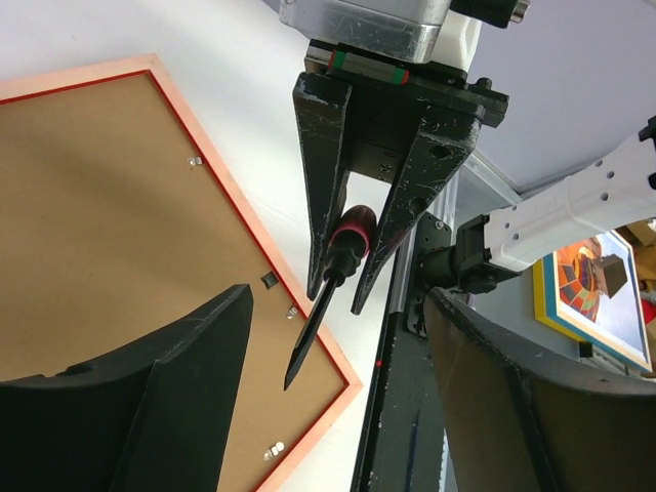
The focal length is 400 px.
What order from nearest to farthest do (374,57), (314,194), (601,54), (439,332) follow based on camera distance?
1. (439,332)
2. (374,57)
3. (314,194)
4. (601,54)

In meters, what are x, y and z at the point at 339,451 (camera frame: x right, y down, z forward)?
(0.007, 0.233, 0.452)

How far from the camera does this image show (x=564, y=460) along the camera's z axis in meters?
0.06

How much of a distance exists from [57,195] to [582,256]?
3.197ft

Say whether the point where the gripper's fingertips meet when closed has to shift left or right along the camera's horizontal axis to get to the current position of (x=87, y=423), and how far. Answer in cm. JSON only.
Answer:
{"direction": "left", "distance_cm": 3.5}

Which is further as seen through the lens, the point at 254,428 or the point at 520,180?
the point at 520,180

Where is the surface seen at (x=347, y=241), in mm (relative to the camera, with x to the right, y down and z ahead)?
(7, -3, 195)

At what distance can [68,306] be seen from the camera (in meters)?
0.33

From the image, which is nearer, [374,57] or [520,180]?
[374,57]

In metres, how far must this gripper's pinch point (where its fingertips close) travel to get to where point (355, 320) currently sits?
0.37

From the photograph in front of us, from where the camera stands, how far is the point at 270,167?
1.619 feet

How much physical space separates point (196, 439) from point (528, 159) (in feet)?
2.71

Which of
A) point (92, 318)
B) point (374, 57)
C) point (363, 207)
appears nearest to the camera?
point (374, 57)

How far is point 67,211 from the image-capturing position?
34.4cm

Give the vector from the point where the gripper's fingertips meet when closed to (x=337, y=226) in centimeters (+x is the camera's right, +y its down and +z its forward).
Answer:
(0.1, -3.0, 5.7)

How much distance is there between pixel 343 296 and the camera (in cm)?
51.3

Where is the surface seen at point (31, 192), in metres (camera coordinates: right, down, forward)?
(-0.253, -0.046, 0.332)

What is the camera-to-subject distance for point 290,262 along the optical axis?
0.48 meters

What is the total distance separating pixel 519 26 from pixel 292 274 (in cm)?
48.9

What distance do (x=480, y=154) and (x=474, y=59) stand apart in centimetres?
20.3

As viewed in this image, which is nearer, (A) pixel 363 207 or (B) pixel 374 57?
(B) pixel 374 57

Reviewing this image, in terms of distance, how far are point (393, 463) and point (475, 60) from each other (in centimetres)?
60.8

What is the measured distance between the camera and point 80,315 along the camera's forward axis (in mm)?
330

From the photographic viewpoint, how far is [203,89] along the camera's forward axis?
465 millimetres

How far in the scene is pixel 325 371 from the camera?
0.46 meters

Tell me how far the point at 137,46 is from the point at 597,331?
0.95 meters

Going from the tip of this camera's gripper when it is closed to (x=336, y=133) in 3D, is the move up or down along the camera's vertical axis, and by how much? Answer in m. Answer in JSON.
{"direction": "up", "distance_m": 0.065}
